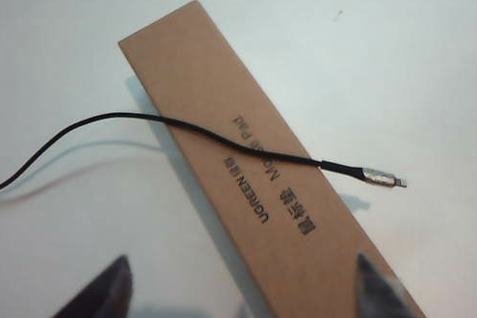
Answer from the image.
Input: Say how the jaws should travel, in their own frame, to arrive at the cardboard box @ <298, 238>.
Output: Right: 0.6 in; down: 4.4 in; forward: 4.5 in.
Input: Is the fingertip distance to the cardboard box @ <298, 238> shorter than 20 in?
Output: Yep.
